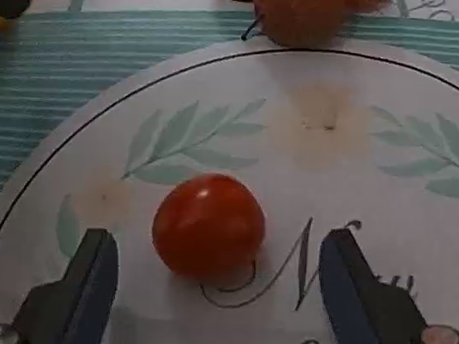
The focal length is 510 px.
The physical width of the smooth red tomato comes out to 3 cm.
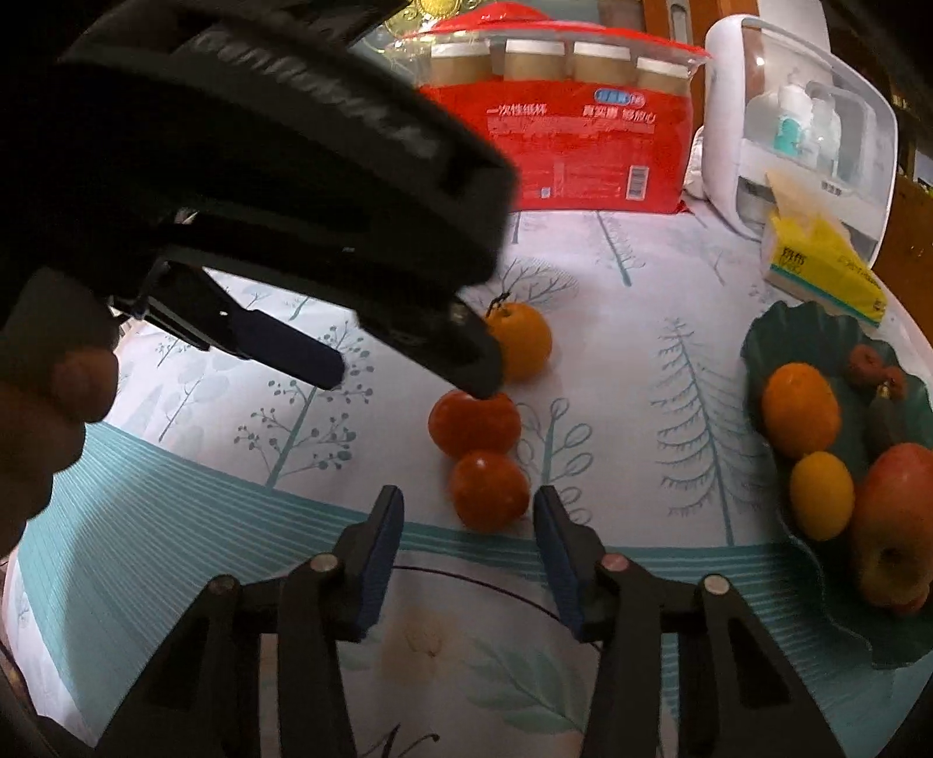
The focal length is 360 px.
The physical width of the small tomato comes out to 3 cm.
